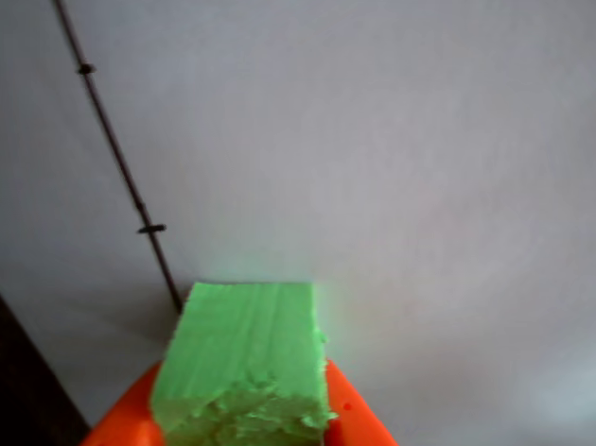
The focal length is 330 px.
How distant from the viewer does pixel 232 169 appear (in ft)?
0.211

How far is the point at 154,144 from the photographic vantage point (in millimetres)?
62

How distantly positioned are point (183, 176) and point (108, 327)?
0.046m

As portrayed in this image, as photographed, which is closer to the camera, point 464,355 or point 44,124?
point 44,124

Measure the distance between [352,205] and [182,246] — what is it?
0.038 m

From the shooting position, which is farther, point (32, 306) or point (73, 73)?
point (32, 306)

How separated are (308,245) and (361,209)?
0.045ft

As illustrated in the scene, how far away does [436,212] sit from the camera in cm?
6.7

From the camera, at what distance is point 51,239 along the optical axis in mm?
71

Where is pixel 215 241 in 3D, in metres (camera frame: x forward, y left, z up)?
(0.071, 0.018, -0.004)

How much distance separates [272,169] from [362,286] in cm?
3.4

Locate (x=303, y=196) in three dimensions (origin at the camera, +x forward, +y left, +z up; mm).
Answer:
(66, -1, 5)

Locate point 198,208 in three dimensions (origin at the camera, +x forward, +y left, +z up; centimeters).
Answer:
(6.8, 2.1, 0.3)

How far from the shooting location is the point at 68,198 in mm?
67

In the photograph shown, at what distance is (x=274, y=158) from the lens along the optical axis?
0.063 metres

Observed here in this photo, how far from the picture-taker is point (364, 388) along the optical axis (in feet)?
0.298

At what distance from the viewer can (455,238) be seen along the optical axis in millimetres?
70

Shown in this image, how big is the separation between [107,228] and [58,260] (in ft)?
0.051

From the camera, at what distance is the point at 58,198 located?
0.067 meters

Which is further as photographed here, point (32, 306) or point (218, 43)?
point (32, 306)

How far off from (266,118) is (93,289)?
5.7cm
